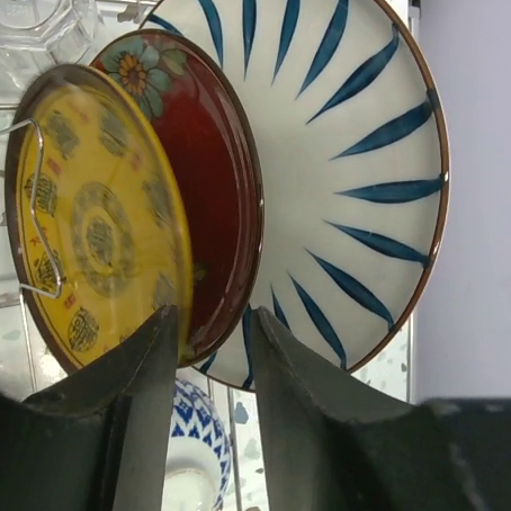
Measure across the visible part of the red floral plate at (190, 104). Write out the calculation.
True size: about 13.0 cm
Edges: (148, 29), (243, 309)
Size in pixels = sqrt((243 - 148)^2 + (309 - 29)^2) = 296 px
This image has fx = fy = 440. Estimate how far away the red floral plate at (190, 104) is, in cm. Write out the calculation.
Depth = focal length * true size / size in pixels = 440 * 13.0 / 296 = 19.3 cm
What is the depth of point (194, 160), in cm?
18.7
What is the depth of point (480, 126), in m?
0.426
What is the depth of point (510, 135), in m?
0.404
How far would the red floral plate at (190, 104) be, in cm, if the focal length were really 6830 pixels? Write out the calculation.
Depth = focal length * true size / size in pixels = 6830 * 13.0 / 296 = 300.0 cm
